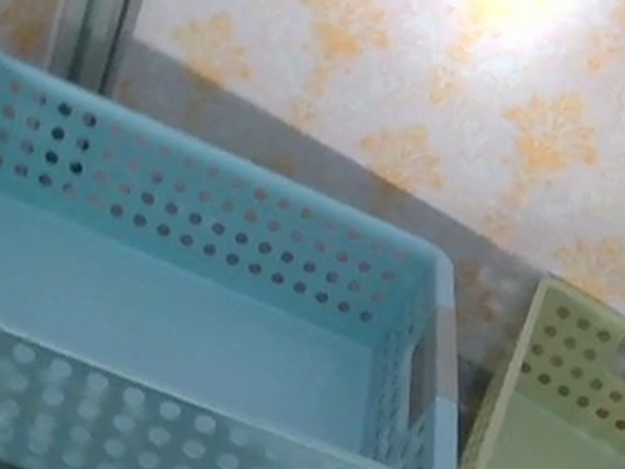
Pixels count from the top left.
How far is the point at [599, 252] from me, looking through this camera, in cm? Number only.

53.6

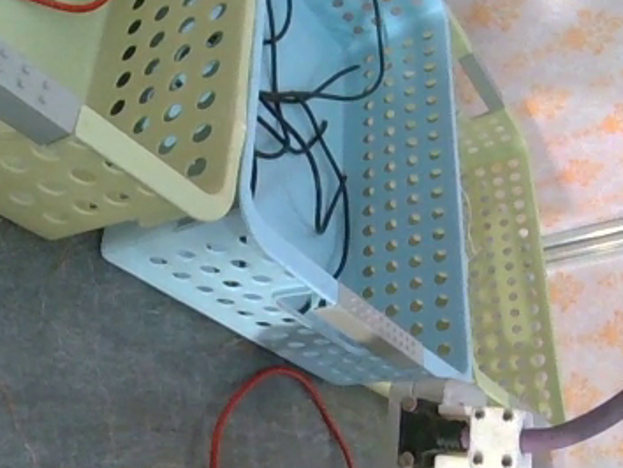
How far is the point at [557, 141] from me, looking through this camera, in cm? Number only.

78.2

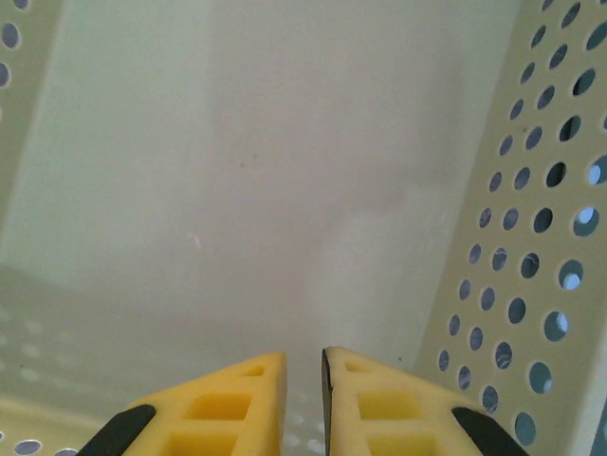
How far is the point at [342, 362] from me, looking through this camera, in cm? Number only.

8.1

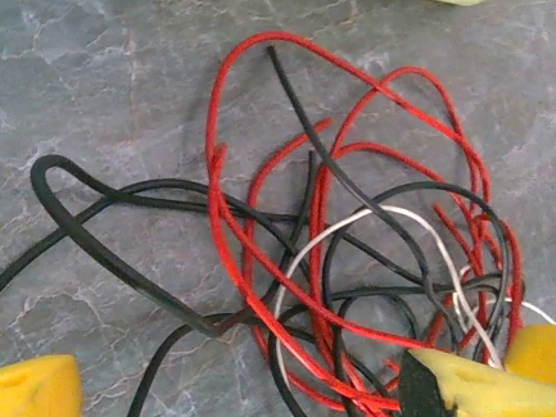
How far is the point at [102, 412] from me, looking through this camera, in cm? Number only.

15.6

